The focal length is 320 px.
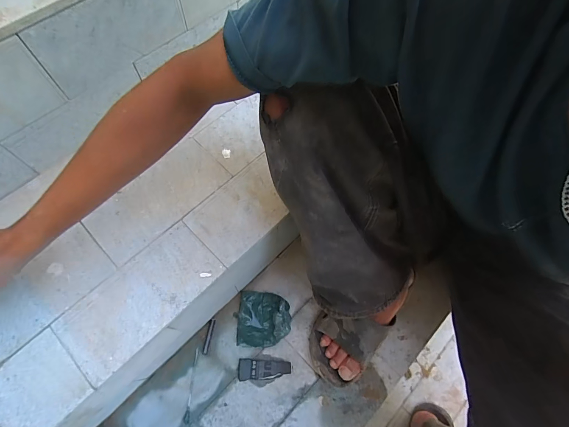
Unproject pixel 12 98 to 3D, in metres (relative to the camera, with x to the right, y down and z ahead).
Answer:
(-0.324, -0.137, 0.388)

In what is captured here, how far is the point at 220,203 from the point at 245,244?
7.3 centimetres

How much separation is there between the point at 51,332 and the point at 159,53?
0.407 metres

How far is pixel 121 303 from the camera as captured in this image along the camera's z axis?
1.356 ft

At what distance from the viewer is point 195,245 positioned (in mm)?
446

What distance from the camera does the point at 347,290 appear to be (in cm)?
43.8

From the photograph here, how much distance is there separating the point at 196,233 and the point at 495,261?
421 mm

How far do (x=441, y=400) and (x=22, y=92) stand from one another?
37.30 inches

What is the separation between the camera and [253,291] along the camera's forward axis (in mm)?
609

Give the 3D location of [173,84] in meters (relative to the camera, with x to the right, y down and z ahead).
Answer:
(-0.107, -0.124, 0.312)

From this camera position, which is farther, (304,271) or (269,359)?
(304,271)

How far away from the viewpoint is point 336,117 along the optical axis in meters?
0.282

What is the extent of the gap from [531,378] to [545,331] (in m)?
0.061

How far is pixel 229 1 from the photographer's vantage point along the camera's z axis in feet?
1.689

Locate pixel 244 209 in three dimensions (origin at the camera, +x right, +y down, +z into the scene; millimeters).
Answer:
(-58, -6, 470)

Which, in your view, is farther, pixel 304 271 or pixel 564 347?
pixel 304 271

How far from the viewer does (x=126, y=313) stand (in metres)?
0.408

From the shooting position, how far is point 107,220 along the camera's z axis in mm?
455

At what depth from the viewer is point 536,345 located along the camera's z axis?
1.288ft

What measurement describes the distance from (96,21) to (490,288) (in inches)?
24.22

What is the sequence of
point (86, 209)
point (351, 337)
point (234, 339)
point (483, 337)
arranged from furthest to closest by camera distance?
1. point (234, 339)
2. point (351, 337)
3. point (483, 337)
4. point (86, 209)

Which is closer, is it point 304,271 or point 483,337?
point 483,337

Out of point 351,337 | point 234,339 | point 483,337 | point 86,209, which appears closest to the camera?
point 86,209
